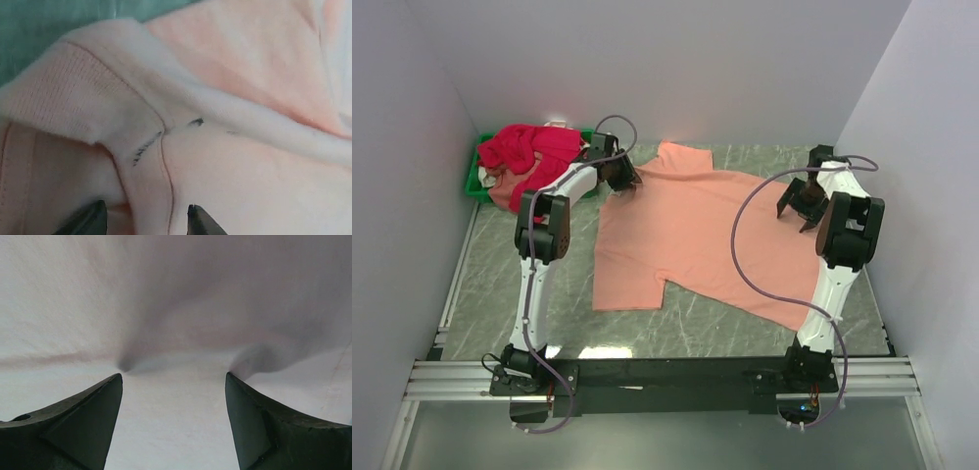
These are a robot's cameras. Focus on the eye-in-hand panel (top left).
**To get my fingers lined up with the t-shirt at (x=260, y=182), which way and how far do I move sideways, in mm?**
58mm right, roughly.

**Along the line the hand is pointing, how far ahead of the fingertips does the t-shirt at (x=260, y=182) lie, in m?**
0.042m more.

